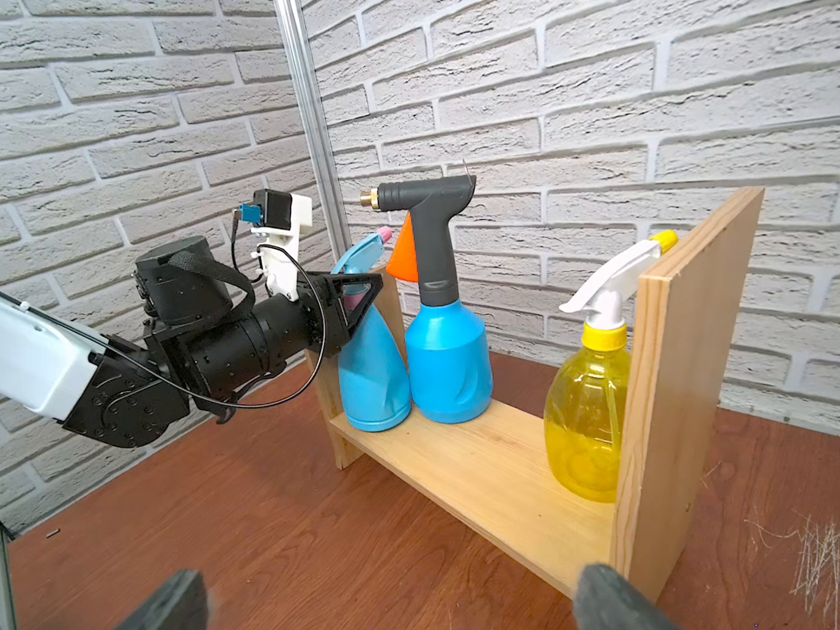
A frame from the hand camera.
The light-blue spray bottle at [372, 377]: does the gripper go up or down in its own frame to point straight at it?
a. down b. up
a
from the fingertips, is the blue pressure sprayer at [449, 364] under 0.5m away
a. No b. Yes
b
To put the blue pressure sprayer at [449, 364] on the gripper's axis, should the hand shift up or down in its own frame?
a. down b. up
a
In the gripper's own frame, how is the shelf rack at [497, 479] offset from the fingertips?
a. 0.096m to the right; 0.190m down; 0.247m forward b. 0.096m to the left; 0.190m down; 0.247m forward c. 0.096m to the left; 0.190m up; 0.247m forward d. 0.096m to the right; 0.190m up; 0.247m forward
a
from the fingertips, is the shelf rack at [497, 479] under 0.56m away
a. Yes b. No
a
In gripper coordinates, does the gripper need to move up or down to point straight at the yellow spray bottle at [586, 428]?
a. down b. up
a
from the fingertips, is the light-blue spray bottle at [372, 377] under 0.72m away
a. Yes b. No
a
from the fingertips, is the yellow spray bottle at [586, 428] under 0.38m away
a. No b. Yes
b
